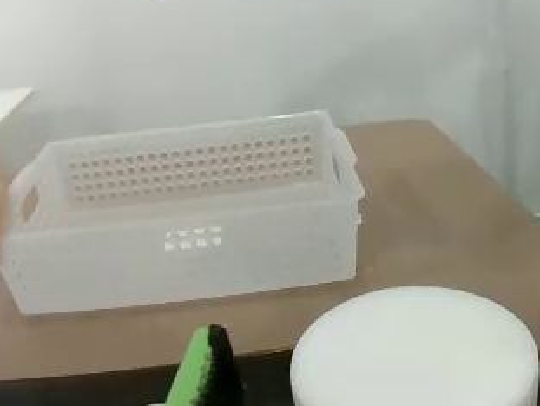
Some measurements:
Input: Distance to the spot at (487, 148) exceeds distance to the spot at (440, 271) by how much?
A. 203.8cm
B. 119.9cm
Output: B. 119.9cm
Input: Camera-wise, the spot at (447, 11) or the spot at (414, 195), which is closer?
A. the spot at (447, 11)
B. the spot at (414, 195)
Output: B. the spot at (414, 195)
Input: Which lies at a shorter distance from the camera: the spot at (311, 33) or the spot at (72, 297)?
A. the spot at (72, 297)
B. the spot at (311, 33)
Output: A. the spot at (72, 297)
